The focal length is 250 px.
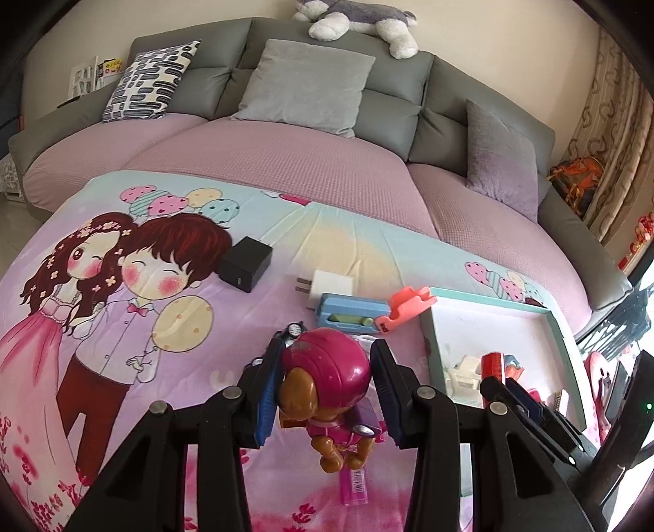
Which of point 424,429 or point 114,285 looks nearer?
point 424,429

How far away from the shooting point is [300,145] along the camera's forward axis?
556mm

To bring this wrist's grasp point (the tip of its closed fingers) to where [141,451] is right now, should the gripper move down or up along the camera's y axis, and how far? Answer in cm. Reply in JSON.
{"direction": "down", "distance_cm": 1.7}

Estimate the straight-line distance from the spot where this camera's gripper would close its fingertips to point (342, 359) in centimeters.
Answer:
3.6

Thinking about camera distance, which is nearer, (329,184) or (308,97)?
(329,184)

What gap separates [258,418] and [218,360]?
14.8 cm

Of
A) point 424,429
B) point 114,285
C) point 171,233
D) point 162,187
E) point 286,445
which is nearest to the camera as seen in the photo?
point 424,429

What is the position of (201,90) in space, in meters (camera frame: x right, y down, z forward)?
(-0.501, -0.769, 0.695)

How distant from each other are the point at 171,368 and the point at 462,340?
12.27 inches

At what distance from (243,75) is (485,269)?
1.051 m

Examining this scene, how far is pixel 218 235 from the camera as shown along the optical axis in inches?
11.35

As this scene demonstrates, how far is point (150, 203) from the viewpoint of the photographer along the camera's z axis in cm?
29.6

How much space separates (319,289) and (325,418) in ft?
0.517

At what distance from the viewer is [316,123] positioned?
2.184 ft

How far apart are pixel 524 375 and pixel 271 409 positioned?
0.343 m

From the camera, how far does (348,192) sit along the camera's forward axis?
45.5cm

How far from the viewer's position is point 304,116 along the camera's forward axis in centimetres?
65.0

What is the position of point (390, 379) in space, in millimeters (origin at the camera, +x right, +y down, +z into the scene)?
(24, 36, 86)

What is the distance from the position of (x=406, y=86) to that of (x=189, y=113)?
0.876 m

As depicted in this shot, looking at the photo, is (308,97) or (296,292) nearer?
(296,292)

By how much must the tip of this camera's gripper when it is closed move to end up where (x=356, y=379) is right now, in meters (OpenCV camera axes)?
(0.012, 0.004, -0.036)

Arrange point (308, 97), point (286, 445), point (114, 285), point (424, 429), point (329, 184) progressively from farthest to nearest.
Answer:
point (308, 97)
point (329, 184)
point (114, 285)
point (286, 445)
point (424, 429)

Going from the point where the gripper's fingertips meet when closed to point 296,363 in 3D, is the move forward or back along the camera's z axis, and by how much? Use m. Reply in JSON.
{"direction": "back", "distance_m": 0.033}

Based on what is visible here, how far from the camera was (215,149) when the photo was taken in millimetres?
474

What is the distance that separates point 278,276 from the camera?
272 millimetres

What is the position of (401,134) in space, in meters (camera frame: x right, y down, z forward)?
(0.282, -0.554, 0.794)

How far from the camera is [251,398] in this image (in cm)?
7.6
